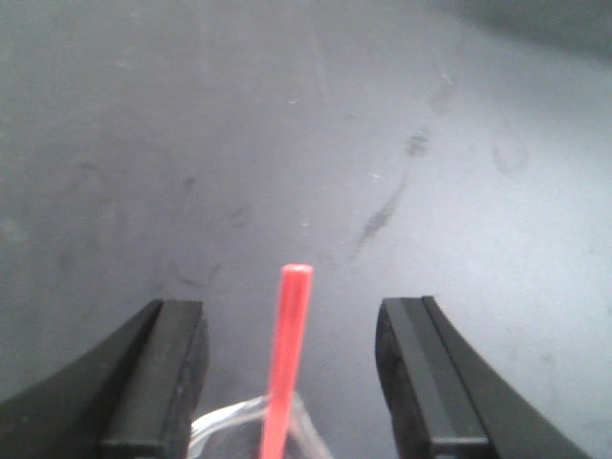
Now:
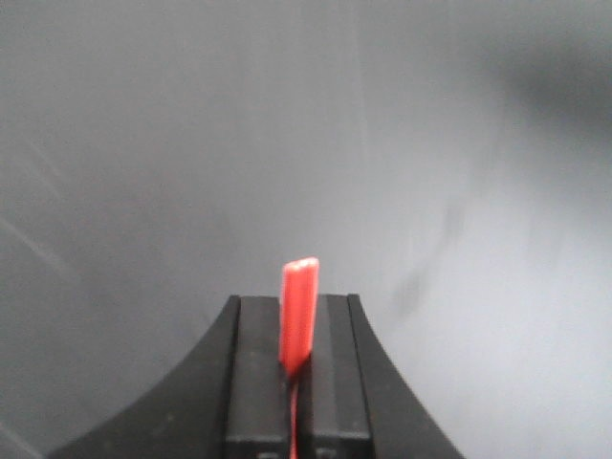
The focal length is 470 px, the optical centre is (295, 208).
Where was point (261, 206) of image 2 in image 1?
[195, 102]
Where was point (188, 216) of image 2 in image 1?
[111, 124]
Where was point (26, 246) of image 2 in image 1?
out of view
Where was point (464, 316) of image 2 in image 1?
[433, 194]
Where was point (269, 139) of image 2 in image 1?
[194, 23]
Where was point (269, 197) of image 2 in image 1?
[202, 91]
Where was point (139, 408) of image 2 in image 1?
on the gripper
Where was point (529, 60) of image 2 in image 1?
out of view
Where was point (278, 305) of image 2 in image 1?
moved
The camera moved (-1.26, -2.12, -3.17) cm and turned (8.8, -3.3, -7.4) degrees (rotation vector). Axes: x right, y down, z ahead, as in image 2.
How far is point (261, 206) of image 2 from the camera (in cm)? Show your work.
Match in image 1: (195, 102)
Lens distortion: small
Corrected for the turn = (195, 102) rotated by (-8.8, 3.3, 7.4) degrees = (234, 167)
Shift in y = 167 - 206 = -39 px
Pixels from centre = 167 - 208 = -41 px
Depth = (focal length * move down - pixels from centre * move ahead) / shift = (470 * (-2.12) - (-41) * (-3.17)) / (-39) = (-996.4 - 129.97) / (-39) = -1126.37 / (-39) = 28.9 cm
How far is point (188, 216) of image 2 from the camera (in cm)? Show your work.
Match in image 1: (111, 124)
Lens distortion: small
Corrected for the turn = (111, 124) rotated by (-8.8, 3.3, 7.4) degrees = (152, 178)
Shift in y = 178 - 216 = -38 px
Pixels from centre = 178 - 208 = -30 px
Depth = (focal length * move down - pixels from centre * move ahead) / shift = (470 * (-2.12) - (-30) * (-3.17)) / (-38) = (-996.4 - 95.1) / (-38) = -1091.5 / (-38) = 28.7 cm
